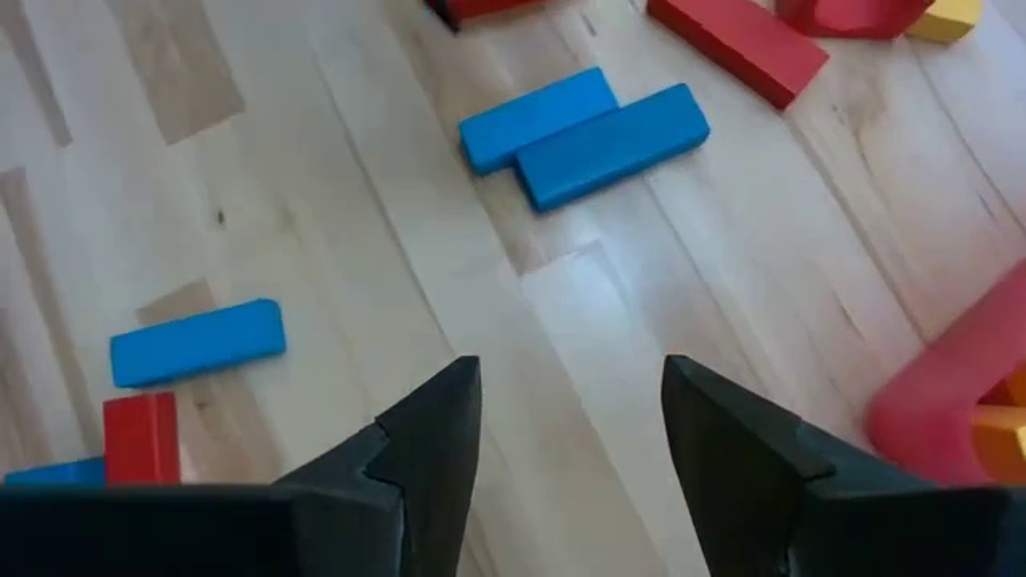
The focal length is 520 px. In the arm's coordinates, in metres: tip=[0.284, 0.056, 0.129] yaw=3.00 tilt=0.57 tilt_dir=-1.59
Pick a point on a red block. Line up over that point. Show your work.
Red block: at (140, 419)
Spot straight below the gripper: (567, 389)
Gap right in the picture ≈ -0.191 m
Gap up in the picture ≈ -0.014 m
Picture right, in the arm's axes = (cos(yaw), sin(yaw)) = (cos(3.00), sin(3.00)) = (-0.990, 0.141)
Picture up, in the arm's axes = (-sin(yaw), cos(yaw)) = (-0.141, -0.990)
Move = gap right × picture right + gap up × picture up = -0.191 × (-0.990, 0.141) + (-0.014) × (-0.141, -0.990) = (0.191, -0.013) m
Goal = tip + move = (0.284, 0.056) + (0.191, -0.013) = (0.475, 0.043) m
Length of the move = √(0.191² + (-0.013)²) = 0.191 m
Lined up before moving (within 0.02 m)? 0.191 ≥ 0.02, so no
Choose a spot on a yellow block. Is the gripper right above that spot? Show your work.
Yellow block: at (999, 422)
Spot straight below the gripper: (567, 389)
Gap right in the picture ≈ 0.151 m
Gap up in the picture ≈ -0.013 m
Picture right, in the arm's axes = (cos(yaw), sin(yaw)) = (cos(3.00), sin(3.00)) = (-0.990, 0.141)
Picture up, in the arm's axes = (-sin(yaw), cos(yaw)) = (-0.141, -0.990)
Move = gap right × picture right + gap up × picture up = 0.151 × (-0.990, 0.141) + (-0.013) × (-0.141, -0.990) = (-0.148, 0.034) m
Goal = tip + move = (0.284, 0.056) + (-0.148, 0.034) = (0.136, 0.090) m
Length of the move = √((-0.148)² + 0.034²) = 0.152 m
Lined up (within 0.02 m)? 0.152 ≥ 0.02, so no
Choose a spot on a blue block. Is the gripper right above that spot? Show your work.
Blue block: at (614, 145)
Spot straight below the gripper: (567, 389)
Gap right in the picture ≈ 0.024 m
Gap up in the picture ≈ 0.113 m
Picture right, in the arm's axes = (cos(yaw), sin(yaw)) = (cos(3.00), sin(3.00)) = (-0.990, 0.141)
Picture up, in the arm's axes = (-sin(yaw), cos(yaw)) = (-0.141, -0.990)
Move = gap right × picture right + gap up × picture up = 0.024 × (-0.990, 0.141) + 0.113 × (-0.141, -0.990) = (-0.040, -0.108) m
Goal = tip + move = (0.284, 0.056) + (-0.040, -0.108) = (0.244, -0.052) m
Length of the move = √((-0.040)² + (-0.108)²) = 0.115 m
Lined up (within 0.02 m)? 0.115 ≥ 0.02, so no
